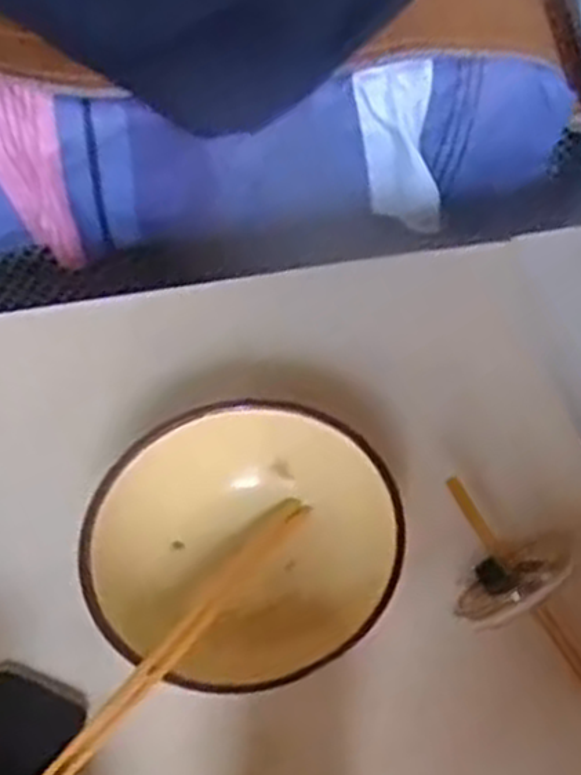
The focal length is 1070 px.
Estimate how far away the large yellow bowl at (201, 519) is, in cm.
64.0
